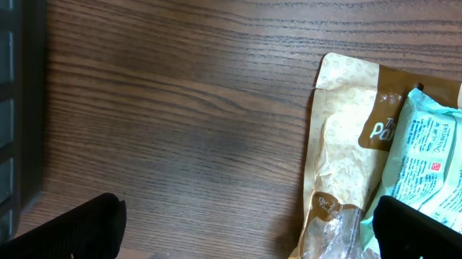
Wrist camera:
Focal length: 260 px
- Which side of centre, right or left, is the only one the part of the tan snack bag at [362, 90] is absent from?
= left
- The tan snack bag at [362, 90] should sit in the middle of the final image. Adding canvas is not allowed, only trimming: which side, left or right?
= left
